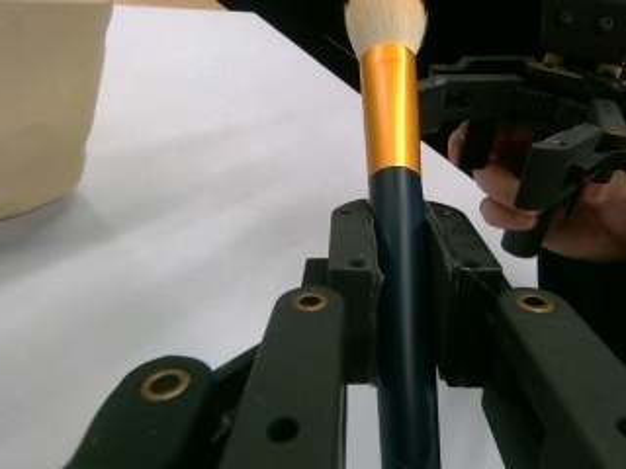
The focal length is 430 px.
Query: What is the camera-frame offset (left/right, up/down, forward/back) of the makeup brush at 384,22 relative to the gold ferrule at 388,61? (in millimeters)
Result: left 1 millimeter, up 11 millimeters, forward 2 millimeters
Query: Based on the photo, is the gold ferrule too wide to grip with fingers that open to 33 millimeters?
A. No
B. Yes
Result: A. No
